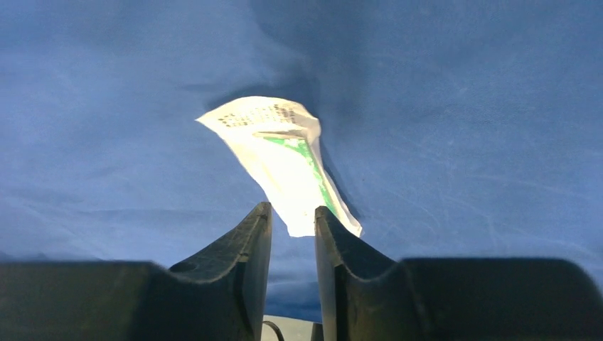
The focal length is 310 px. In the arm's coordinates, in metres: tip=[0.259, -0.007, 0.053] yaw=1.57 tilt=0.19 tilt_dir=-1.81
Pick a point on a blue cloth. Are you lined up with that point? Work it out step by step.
Blue cloth: pixel (449, 88)
Spot straight below the gripper: (303, 164)
Gap right in the image: about 0.061 m
Gap up in the image: about 0.053 m
Image right, in the arm's axes = (cos(yaw), sin(yaw)) = (cos(1.57), sin(1.57)) = (0.001, 1.000)
Image up, in the arm's axes = (-sin(yaw), cos(yaw)) = (-1.000, 0.001)
Move = gap right * image right + gap up * image up = 0.061 * (0.001, 1.000) + 0.053 * (-1.000, 0.001) = (-0.053, 0.061) m
Goal = tip + move = (0.259, -0.007) + (-0.053, 0.061) = (0.206, 0.054) m
Length of the move = sqrt((-0.053)^2 + 0.061^2) = 0.081 m
Lined up (within 0.02 m)? 0.081 >= 0.02, so no
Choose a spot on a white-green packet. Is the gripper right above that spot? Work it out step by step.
White-green packet: pixel (267, 127)
Spot straight below the gripper: (303, 164)
Gap right in the image: about -0.019 m
Gap up in the image: about 0.023 m
Image right, in the arm's axes = (cos(yaw), sin(yaw)) = (cos(1.57), sin(1.57)) = (0.001, 1.000)
Image up, in the arm's axes = (-sin(yaw), cos(yaw)) = (-1.000, 0.001)
Move = gap right * image right + gap up * image up = -0.019 * (0.001, 1.000) + 0.023 * (-1.000, 0.001) = (-0.023, -0.019) m
Goal = tip + move = (0.259, -0.007) + (-0.023, -0.019) = (0.236, -0.026) m
Length of the move = sqrt((-0.023)^2 + (-0.019)^2) = 0.030 m
Lined up (within 0.02 m)? 0.030 >= 0.02, so no
